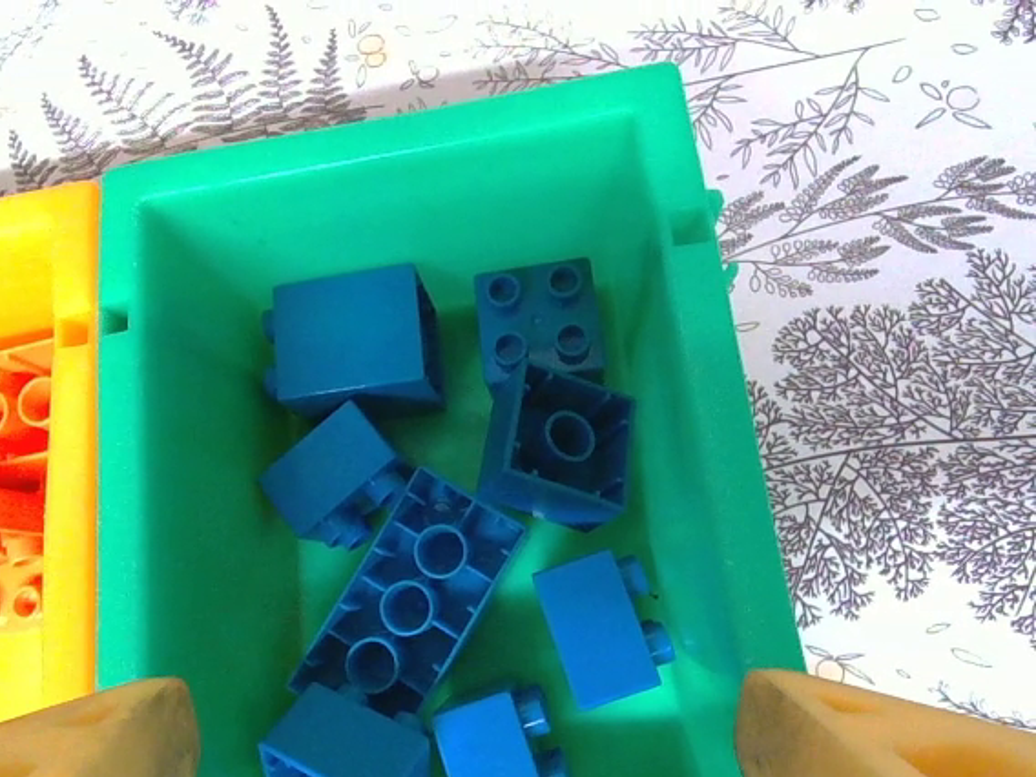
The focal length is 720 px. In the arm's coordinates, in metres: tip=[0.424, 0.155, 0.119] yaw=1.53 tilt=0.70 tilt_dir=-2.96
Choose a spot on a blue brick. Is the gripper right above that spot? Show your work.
Blue brick: pixel (349, 770)
Going straight down, the gripper lands at: (531, 661)
Gap right in the picture ≈ -0.034 m
Gap up in the picture ≈ -0.018 m
Picture right, in the arm's axes = (cos(yaw), sin(yaw)) = (cos(1.53), sin(1.53)) = (0.041, 0.999)
Picture up, in the arm's axes = (-sin(yaw), cos(yaw)) = (-0.999, 0.041)
Move = gap right * picture right + gap up * picture up = -0.034 * (0.041, 0.999) + (-0.018) * (-0.999, 0.041) = (0.017, -0.035) m
New position = tip + move = (0.424, 0.155) + (0.017, -0.035) = (0.441, 0.120) m
Length of the move = sqrt(0.017^2 + (-0.035)^2) = 0.039 m
Lined up (within 0.02 m)? 0.039 >= 0.02, so no
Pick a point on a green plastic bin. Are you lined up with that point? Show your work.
Green plastic bin: pixel (580, 168)
Going straight down, the gripper lands at: (531, 661)
Gap right in the picture ≈ 0.019 m
Gap up in the picture ≈ 0.101 m
Picture right, in the arm's axes = (cos(yaw), sin(yaw)) = (cos(1.53), sin(1.53)) = (0.041, 0.999)
Picture up, in the arm's axes = (-sin(yaw), cos(yaw)) = (-0.999, 0.041)
Move = gap right * picture right + gap up * picture up = 0.019 * (0.041, 0.999) + 0.101 * (-0.999, 0.041) = (-0.100, 0.023) m
New position = tip + move = (0.424, 0.155) + (-0.100, 0.023) = (0.324, 0.178) m
Length of the move = sqrt((-0.100)^2 + 0.023^2) = 0.103 m
Lined up (within 0.02 m)? 0.103 >= 0.02, so no
